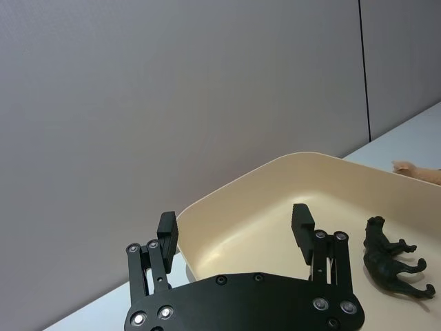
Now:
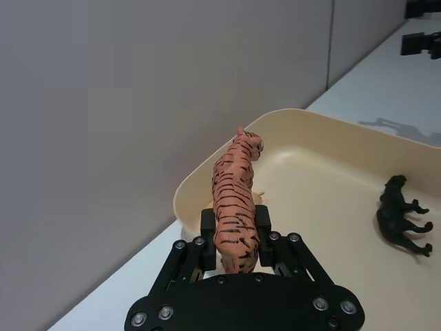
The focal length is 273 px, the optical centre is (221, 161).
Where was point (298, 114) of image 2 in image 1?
[310, 156]
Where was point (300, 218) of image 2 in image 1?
[299, 257]
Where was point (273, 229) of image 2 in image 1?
[267, 264]
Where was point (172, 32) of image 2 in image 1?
[180, 84]
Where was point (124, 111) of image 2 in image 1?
[137, 141]
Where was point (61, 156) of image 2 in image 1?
[86, 169]
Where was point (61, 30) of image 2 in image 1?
[94, 83]
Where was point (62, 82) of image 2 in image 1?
[91, 116]
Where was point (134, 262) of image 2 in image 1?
hidden
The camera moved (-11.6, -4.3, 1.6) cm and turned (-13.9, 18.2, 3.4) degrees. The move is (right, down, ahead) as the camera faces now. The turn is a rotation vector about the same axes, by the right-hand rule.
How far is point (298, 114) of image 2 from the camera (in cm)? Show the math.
Same point in image 1: (310, 156)
Lens distortion: small
Corrected for the turn = (310, 156) rotated by (13.9, -18.2, -3.4) degrees = (219, 87)
Shift in x = 219 - 298 = -79 px
Pixels from centre = 219 - 221 = -2 px
Depth = (focal length · move right - pixels from centre · move ahead) / shift = (273 · (-11.6) - (-2) · 1.6) / (-79) = (-3166.8 - (-3.2)) / (-79) = -3163.6 / (-79) = 40.0 cm
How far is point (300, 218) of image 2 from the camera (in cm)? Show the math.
Same point in image 1: (299, 257)
Lens distortion: small
Corrected for the turn = (299, 257) rotated by (13.9, -18.2, -3.4) degrees = (211, 183)
Shift in x = 211 - 300 = -89 px
Pixels from centre = 211 - 221 = -10 px
Depth = (focal length · move right - pixels from centre · move ahead) / shift = (273 · (-11.6) - (-10) · 1.6) / (-89) = (-3166.8 - (-16)) / (-89) = -3150.8 / (-89) = 35.4 cm
